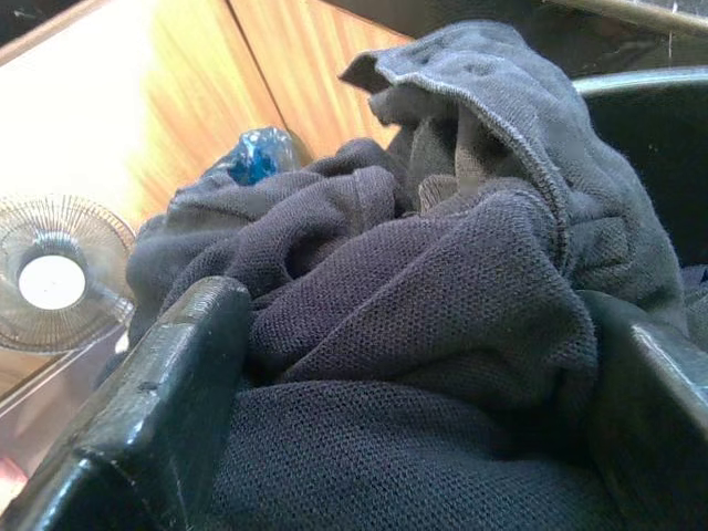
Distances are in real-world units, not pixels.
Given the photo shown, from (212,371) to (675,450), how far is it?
72mm

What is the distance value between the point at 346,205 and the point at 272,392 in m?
0.057

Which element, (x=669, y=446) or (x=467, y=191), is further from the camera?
(x=467, y=191)

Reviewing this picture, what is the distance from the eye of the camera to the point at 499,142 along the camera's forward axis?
97 mm

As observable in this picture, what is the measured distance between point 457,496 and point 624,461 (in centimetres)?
3.0

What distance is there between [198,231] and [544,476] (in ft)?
0.378

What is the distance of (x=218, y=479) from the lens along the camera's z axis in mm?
76

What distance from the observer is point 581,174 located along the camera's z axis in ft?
0.306

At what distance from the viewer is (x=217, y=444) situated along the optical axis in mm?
77

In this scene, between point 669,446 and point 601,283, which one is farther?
point 601,283

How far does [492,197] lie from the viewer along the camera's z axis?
0.081 m

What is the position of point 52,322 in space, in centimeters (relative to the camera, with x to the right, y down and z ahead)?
(-50.5, 9.2, 72.6)

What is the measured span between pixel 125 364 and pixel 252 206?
80 millimetres

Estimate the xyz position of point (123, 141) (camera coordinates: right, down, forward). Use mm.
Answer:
(-442, -230, 823)

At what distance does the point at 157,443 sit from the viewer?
60 mm

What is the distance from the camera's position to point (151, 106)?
837mm

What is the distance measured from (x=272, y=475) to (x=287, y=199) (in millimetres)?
75

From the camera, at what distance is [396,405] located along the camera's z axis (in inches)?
3.07

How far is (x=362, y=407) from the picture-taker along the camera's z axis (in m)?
0.077

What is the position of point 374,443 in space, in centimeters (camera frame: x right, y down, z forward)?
(0.2, 3.0, 7.5)
